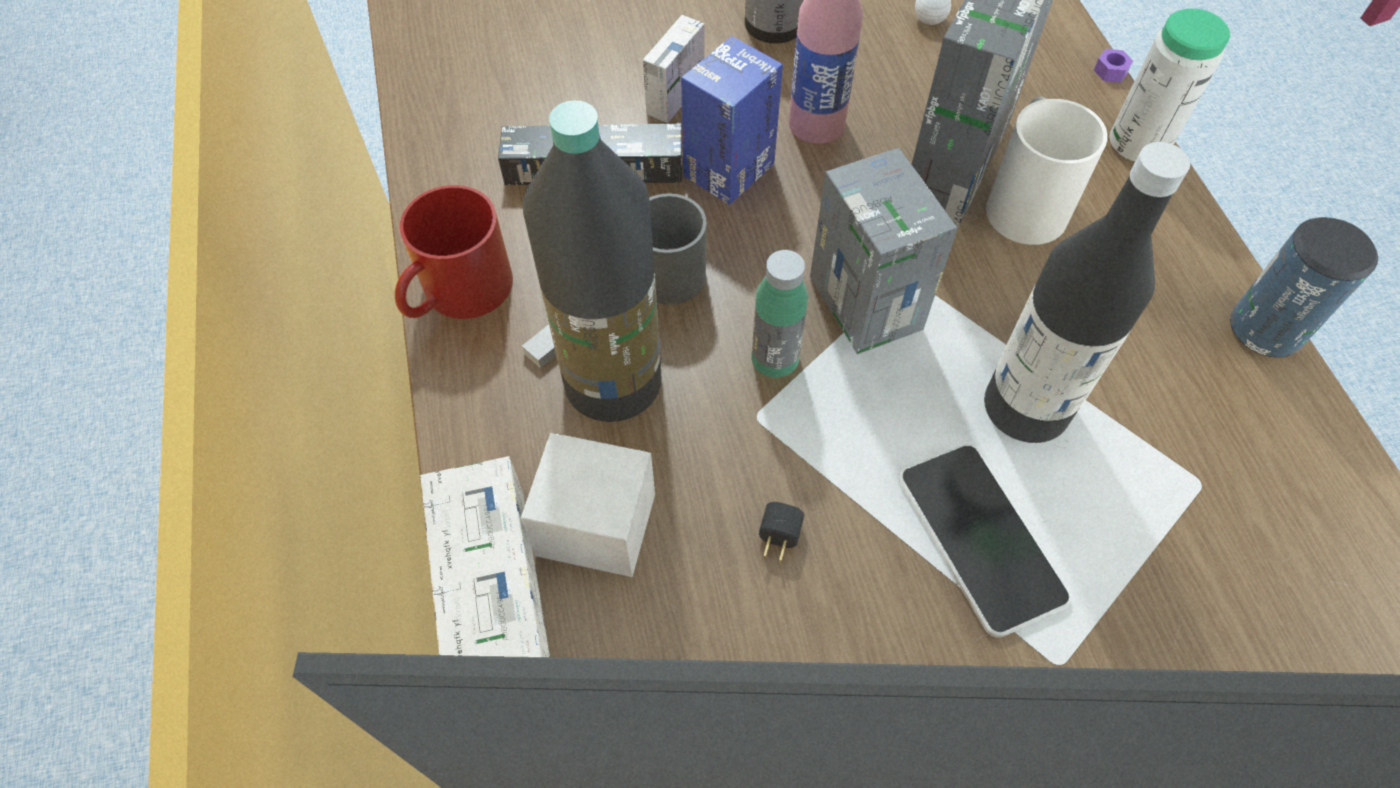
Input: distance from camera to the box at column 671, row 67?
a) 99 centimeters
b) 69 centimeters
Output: a)
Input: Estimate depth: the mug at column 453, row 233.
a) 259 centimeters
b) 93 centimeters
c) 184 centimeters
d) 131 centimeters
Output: b)
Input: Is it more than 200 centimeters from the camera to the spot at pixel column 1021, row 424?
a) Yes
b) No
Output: b)
